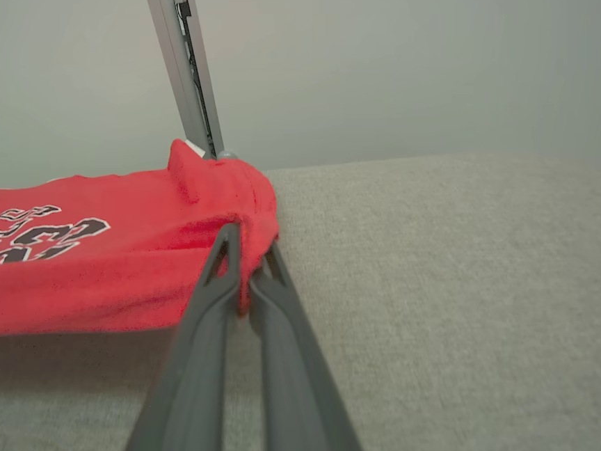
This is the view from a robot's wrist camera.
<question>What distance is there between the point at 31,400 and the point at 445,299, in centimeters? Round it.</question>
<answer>23</answer>
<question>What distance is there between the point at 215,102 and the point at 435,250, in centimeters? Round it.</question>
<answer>46</answer>
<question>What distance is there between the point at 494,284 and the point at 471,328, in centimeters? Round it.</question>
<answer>4</answer>
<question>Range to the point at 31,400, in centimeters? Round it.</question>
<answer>15</answer>
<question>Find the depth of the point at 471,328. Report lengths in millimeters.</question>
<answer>189</answer>
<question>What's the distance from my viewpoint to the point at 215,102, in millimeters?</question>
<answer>561</answer>
